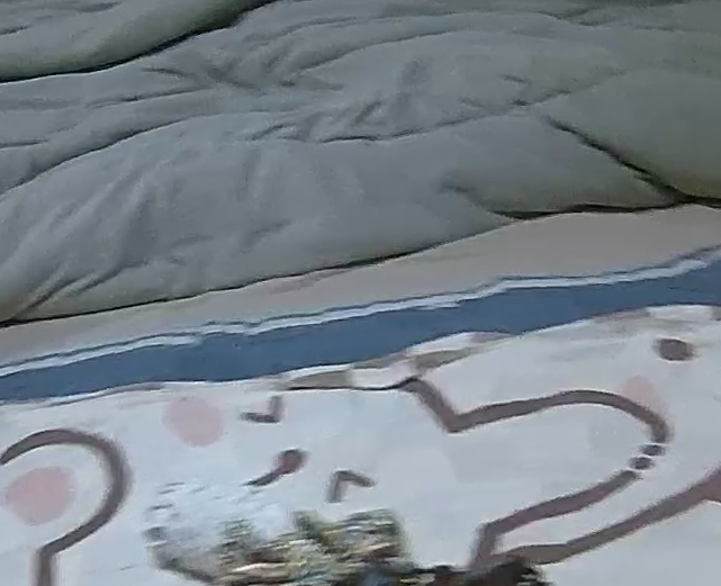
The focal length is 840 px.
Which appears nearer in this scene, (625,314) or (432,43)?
(625,314)

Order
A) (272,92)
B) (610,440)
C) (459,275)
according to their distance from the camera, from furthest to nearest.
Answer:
(272,92) > (459,275) > (610,440)

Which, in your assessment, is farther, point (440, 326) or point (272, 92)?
point (272, 92)

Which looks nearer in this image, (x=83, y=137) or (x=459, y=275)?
(x=459, y=275)

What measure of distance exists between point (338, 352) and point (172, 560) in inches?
7.80

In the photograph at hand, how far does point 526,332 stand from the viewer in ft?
1.79

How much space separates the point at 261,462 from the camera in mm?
459

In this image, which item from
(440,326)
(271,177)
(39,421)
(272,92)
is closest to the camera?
(39,421)

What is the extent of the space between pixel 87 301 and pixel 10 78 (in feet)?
1.28

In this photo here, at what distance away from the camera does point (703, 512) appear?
0.37m

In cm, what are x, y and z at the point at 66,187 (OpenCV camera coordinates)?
(-25.1, -10.0, 70.0)

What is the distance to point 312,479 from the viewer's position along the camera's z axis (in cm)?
44.2

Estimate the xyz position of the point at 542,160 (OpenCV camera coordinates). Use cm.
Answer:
(15.5, -11.8, 70.8)

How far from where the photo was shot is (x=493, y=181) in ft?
2.33

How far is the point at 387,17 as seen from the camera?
889 mm

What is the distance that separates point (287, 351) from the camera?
0.57 m

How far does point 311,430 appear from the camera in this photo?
0.48m

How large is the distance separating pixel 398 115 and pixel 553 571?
1.503 ft

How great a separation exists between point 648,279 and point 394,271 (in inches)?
7.79

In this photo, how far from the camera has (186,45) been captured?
93.6 cm

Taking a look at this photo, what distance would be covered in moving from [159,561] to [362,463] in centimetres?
12.2

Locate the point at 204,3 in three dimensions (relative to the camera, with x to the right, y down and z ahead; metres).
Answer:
(-0.178, -0.353, 0.957)

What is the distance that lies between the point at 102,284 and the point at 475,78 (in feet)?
1.20
